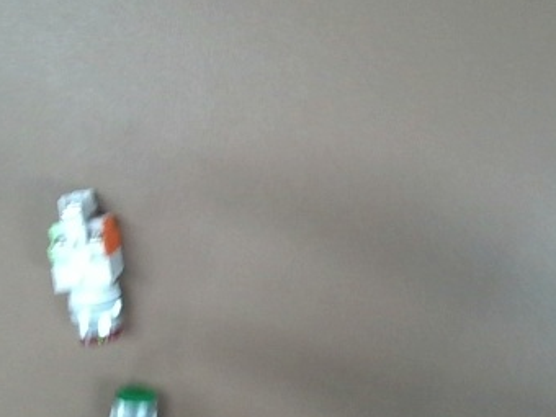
pixel (375, 136) z distance from camera	15 inches.
camera range to pixel (31, 174)	14 inches.
pixel (94, 41) depth value	14 inches.
dist pixel (532, 110) to pixel (201, 394)	10 inches.
pixel (94, 41)–pixel (375, 136) distance	7 inches.
